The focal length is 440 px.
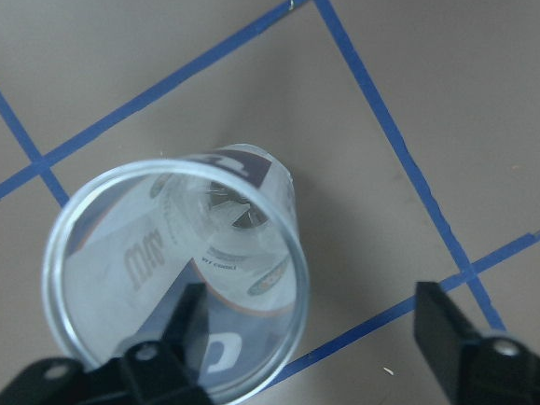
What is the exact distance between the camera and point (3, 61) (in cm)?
32.4

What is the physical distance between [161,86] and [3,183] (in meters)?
0.145

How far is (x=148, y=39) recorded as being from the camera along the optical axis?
317mm

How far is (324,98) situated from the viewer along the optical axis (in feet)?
1.040

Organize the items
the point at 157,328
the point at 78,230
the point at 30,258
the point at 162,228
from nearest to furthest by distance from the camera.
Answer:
the point at 157,328 → the point at 78,230 → the point at 162,228 → the point at 30,258

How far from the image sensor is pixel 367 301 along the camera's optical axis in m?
0.339

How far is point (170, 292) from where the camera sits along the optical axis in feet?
0.752

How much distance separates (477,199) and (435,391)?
0.517 feet

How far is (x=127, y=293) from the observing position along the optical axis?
0.199 m

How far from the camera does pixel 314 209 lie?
33.0 cm

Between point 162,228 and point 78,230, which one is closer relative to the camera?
point 78,230

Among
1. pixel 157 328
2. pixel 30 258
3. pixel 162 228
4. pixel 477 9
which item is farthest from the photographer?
pixel 30 258

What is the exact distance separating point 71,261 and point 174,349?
0.076 m

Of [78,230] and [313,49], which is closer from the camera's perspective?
[78,230]

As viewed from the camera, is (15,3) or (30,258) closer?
(15,3)

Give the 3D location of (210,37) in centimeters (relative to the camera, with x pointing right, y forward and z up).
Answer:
(-4.3, 31.4, 11.9)

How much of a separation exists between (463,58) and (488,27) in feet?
0.088

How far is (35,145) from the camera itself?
1.093ft

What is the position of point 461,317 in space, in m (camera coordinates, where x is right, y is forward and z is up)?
(0.056, 0.126, -0.034)

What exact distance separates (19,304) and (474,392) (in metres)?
0.356

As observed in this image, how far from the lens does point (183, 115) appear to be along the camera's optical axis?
0.324m

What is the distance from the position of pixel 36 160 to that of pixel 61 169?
19 millimetres

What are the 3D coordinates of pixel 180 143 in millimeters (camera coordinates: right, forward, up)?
(-67, 327, 44)
